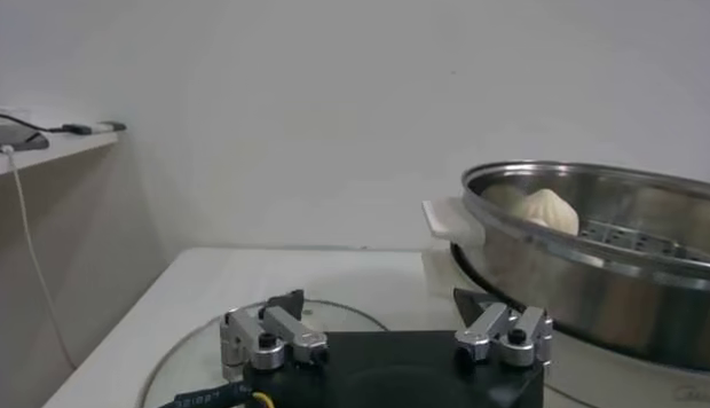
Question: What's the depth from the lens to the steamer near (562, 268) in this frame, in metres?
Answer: Approx. 0.26 m

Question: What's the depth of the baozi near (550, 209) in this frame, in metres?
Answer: Approx. 0.42 m

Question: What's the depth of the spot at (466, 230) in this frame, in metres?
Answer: Approx. 0.32 m

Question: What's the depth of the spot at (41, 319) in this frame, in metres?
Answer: Approx. 0.76 m

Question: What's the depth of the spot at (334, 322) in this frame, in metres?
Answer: Approx. 0.50 m

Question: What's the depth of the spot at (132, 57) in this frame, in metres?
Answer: Approx. 0.61 m

